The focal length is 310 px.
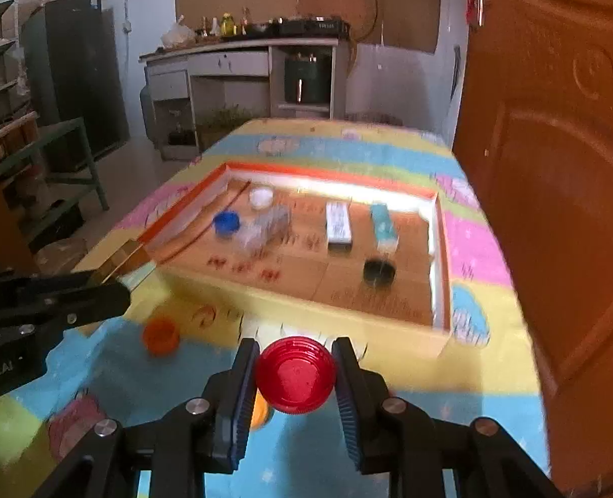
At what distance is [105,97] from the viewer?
208.7cm

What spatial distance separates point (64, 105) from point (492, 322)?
2.87 metres

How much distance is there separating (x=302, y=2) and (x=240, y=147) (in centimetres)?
164.0

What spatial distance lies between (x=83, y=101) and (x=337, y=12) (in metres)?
2.11

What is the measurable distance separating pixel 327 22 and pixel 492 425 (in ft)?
5.15

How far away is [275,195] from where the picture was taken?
41.0cm

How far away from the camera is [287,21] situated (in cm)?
121.9

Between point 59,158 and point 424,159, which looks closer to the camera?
point 424,159

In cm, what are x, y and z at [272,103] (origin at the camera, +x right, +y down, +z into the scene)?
(-17.8, -79.1, 154.4)

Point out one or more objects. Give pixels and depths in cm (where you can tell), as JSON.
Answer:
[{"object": "tray", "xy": [341, 318], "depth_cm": 21.9}, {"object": "red round cap", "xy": [295, 374], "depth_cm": 11.1}, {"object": "orange wooden door", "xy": [593, 198]}, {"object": "orange cap", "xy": [160, 335], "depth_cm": 22.3}, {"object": "cartoon tablecloth", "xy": [300, 480], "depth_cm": 15.0}]

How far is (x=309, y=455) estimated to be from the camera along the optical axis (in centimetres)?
16.3

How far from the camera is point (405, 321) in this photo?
0.784 feet

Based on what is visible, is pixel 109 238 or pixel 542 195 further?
pixel 542 195

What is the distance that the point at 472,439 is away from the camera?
6.0 centimetres

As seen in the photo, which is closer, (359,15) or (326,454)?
(326,454)

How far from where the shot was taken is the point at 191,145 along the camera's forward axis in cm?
184.7

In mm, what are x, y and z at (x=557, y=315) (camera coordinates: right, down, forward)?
(457, 112, 413)

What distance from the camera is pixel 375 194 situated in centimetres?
39.5
